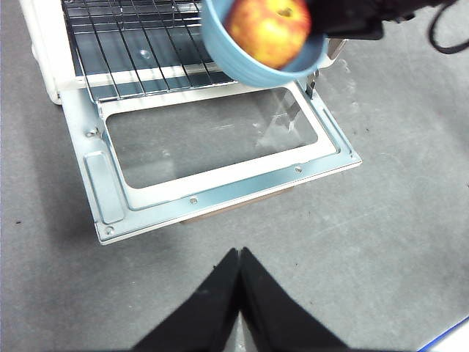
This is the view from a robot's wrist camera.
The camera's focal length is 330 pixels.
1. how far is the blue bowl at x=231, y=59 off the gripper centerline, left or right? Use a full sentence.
The horizontal offset in the image from the tool tip to the blue bowl is 0.3 inches left.
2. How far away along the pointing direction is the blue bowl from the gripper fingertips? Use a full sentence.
To be level with the blue bowl, the gripper must still advance 7.5 inches.
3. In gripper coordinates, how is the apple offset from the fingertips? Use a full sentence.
The gripper-frame move from the fingertips to the apple is 1.0 inches right, 3.5 inches up and 7.7 inches forward.
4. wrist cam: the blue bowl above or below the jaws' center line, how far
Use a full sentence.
To line the gripper up with the blue bowl in its own frame, it must move 2.6 inches up.
